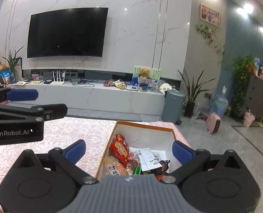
**Question:** what depth is the TV console near <95, 95> at
Tell me briefly.
**Answer:** 164 centimeters or so.

**Question:** What is the distance between the camera and the white packet near <148, 157>? Tell me briefly.
**Answer:** Roughly 42 centimeters.

**Question:** What's the distance to the grey bin near <173, 104> from the camera position? Tell me briefly.
**Answer:** Roughly 154 centimeters from the viewpoint.

**Question:** i need the depth for the red packet near <120, 148>
Tell me briefly.
**Answer:** Depth: 42 centimeters.

